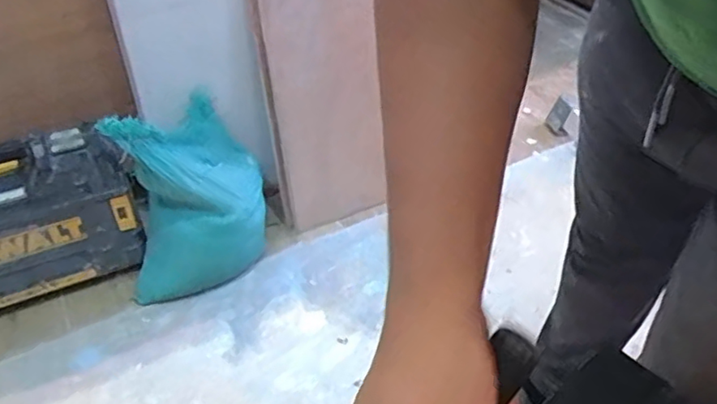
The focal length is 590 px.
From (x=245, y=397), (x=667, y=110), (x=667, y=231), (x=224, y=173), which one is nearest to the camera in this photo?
(x=667, y=110)

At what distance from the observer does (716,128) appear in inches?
18.04

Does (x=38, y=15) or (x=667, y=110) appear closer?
(x=667, y=110)

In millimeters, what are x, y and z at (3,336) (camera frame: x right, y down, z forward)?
(-676, 256, 1123)

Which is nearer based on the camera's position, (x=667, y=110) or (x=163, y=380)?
(x=667, y=110)

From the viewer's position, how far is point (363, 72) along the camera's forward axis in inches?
45.88

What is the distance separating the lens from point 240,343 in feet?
3.668

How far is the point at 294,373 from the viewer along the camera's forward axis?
1.085m

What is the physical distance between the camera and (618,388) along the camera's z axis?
0.440m

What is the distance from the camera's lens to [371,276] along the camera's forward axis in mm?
1261

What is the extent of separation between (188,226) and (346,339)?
37.4 cm

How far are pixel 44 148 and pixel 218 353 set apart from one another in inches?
18.75

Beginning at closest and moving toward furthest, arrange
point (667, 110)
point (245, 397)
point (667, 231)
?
point (667, 110) → point (667, 231) → point (245, 397)

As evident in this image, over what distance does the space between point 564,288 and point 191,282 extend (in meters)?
0.694

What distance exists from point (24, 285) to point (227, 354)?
1.339ft

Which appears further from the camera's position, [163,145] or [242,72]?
[242,72]

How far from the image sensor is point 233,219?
3.804ft

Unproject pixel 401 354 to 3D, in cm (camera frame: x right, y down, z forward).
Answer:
(2.1, 7.3, 28.4)

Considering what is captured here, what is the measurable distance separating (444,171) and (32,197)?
94.4cm

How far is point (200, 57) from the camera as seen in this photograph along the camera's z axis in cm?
113.0

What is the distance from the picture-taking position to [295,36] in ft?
3.629

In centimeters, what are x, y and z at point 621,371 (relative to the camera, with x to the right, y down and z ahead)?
(20.0, 12.9, 44.9)

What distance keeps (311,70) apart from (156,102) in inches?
11.63
